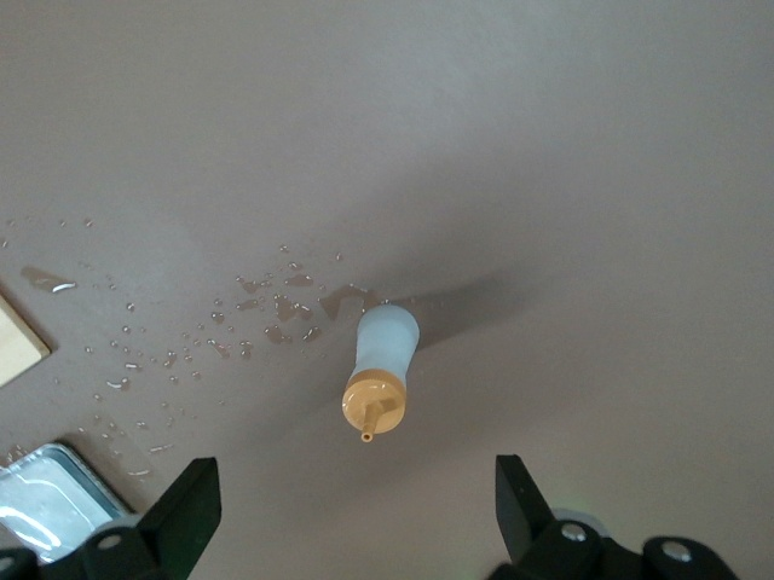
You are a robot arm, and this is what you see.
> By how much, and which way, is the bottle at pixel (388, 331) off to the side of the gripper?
0.013 meters to the right.
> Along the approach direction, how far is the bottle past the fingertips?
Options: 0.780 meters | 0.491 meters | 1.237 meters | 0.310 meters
0.310 meters
